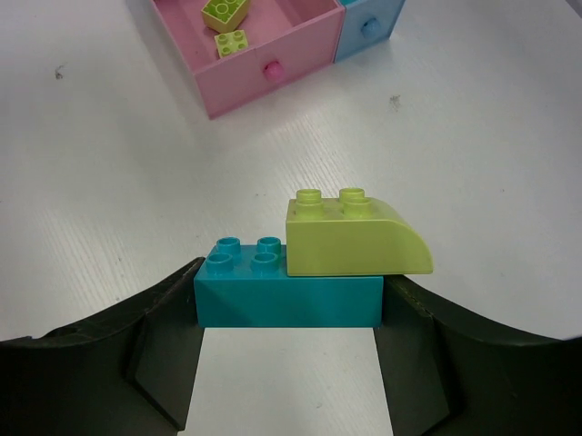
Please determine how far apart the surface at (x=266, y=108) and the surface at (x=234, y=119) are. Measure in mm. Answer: ~36 mm.
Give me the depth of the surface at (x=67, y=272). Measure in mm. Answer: ~321 mm.
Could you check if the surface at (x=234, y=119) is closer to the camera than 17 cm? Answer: No.
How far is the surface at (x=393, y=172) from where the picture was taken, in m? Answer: ~0.356 m.
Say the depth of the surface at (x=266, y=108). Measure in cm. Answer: ~37.0 cm.
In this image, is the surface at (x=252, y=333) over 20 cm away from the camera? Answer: Yes.
